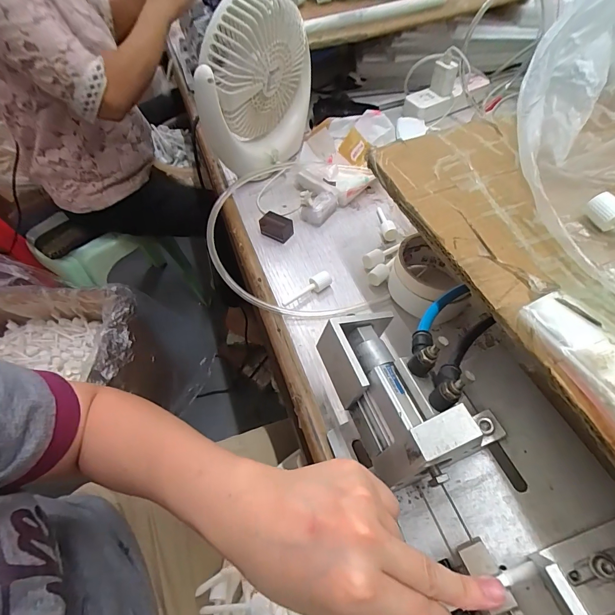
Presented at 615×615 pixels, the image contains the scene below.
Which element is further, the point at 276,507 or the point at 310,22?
the point at 310,22

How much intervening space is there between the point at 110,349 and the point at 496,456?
0.646m

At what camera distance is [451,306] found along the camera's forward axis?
378 mm

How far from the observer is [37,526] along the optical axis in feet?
0.799

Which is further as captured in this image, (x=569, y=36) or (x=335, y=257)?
(x=335, y=257)

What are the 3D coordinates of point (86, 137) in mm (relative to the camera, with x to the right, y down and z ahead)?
(-451, -347, 728)

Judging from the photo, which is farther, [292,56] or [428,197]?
[292,56]

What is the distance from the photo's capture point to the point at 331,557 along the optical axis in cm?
16.3

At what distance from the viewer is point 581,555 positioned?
0.208 m

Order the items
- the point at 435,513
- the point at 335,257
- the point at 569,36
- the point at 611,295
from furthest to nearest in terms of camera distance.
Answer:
the point at 335,257 > the point at 569,36 > the point at 435,513 > the point at 611,295

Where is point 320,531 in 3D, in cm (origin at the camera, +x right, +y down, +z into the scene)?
(0.6, 10.8, 17.3)

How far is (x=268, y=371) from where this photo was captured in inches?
42.83

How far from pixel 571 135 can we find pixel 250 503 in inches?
13.40

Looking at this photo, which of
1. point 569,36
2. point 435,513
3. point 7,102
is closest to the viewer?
point 435,513

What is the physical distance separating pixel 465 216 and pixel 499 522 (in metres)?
0.214

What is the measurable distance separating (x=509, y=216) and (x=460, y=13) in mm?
563

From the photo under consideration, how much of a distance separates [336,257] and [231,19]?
0.286m

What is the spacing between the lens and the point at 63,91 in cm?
58.7

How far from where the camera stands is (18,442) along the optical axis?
0.229 meters

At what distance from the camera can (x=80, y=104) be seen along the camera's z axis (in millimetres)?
604

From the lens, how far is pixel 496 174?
0.983 ft

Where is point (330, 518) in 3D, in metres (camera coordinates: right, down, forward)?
(0.011, 0.104, 0.175)

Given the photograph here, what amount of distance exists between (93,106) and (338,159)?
43.9 centimetres
